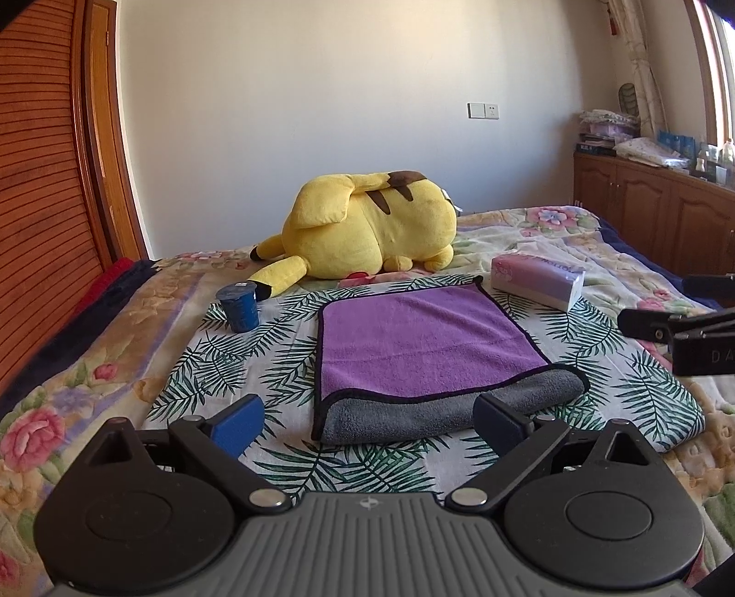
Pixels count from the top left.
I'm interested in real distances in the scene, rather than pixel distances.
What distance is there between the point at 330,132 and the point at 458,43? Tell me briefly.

Around 0.83 m, point to point.

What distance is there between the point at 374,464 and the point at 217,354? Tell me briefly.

Around 0.31 m, point to point.

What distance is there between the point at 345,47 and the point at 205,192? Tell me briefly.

Around 1.02 m, point to point.

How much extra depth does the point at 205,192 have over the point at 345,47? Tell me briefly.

Just about 0.29 m.

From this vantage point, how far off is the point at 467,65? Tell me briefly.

Estimated at 1.33 m.

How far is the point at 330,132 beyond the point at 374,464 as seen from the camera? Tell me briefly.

1.19 m behind.

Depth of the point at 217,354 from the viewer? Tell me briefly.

Around 0.47 m.

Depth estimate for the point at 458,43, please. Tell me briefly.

Approximately 1.27 m.

